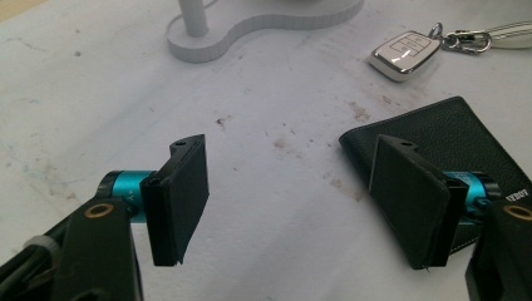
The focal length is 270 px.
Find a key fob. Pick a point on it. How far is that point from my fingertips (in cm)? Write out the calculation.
Where the fingertips would meet: at (289, 168), depth ≈ 11.4 cm
Key fob: at (399, 57), depth ≈ 24.3 cm
Forward = object depth − fingertip depth = 24.3 − 11.4 = 12.9 cm
Right of the fingertips ≈ 11.0 cm
Down from the fingertips ≈ -9.1 cm
Distance = √(forward² + right² + down²) = √(12.9² + 11.0² + (-9.1)²) = 19.2 cm
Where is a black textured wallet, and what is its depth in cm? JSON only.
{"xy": [442, 127], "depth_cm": 20.3}
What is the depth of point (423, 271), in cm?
17.0
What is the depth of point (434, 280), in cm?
16.8
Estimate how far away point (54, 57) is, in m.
0.245
